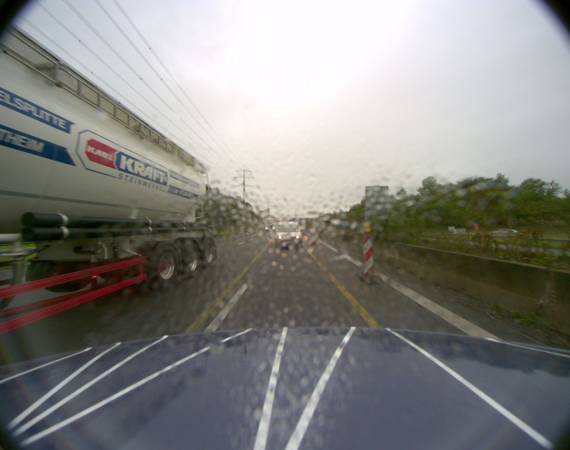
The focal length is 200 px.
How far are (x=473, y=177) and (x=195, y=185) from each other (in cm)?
10084

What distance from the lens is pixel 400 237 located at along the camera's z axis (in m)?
6.94

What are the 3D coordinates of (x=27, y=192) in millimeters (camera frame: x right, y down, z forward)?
(-2902, -391, 2243)

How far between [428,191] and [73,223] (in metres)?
90.6

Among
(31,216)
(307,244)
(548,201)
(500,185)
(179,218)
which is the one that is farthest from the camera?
(500,185)

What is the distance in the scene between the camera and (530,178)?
6218 centimetres

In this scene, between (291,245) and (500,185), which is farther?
(500,185)

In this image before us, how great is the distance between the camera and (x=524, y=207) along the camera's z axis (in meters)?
51.3

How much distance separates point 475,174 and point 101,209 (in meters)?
104

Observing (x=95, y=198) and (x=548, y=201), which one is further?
(x=548, y=201)

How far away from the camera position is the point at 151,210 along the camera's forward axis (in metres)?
4.33

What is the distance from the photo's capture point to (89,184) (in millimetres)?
2882

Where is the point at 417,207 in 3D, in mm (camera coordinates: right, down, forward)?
(43736, -6684, 66430)

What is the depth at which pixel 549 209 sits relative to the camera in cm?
4925

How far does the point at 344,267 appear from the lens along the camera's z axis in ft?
24.5

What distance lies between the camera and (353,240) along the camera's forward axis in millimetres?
11748

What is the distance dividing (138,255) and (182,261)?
46.5 inches

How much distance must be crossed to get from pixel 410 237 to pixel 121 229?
27.1 feet

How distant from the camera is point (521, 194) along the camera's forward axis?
183 feet

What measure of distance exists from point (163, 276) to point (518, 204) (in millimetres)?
77882

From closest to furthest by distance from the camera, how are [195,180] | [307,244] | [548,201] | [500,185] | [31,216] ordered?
[31,216], [195,180], [307,244], [548,201], [500,185]

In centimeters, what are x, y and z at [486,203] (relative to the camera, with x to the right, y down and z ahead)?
(5487, -661, 5481)

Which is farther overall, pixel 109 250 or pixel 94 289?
pixel 109 250
